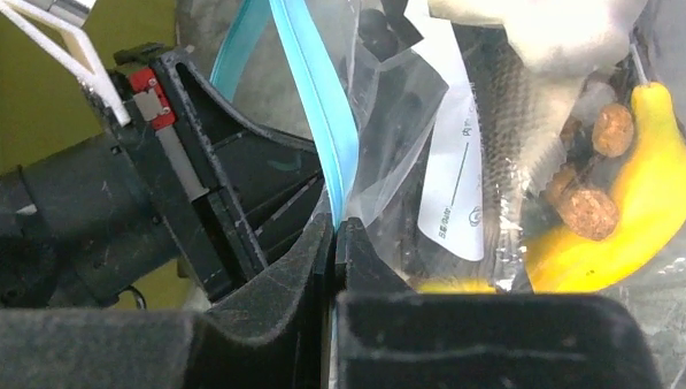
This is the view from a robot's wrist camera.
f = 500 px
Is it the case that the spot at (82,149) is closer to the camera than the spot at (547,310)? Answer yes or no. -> no
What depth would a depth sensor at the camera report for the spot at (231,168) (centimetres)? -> 20.1 cm
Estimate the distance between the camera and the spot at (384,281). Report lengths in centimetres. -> 9.5 cm
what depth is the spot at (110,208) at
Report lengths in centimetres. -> 17.3 cm
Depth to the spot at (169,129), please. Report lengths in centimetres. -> 16.8 cm
